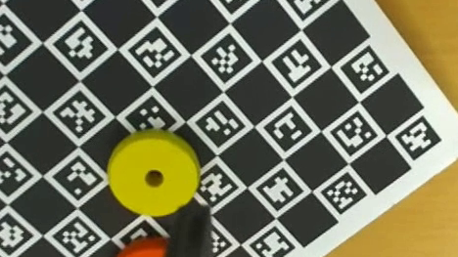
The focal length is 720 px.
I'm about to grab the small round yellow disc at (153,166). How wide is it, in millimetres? About 36mm across.
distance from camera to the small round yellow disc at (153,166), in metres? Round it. 0.29m, roughly.
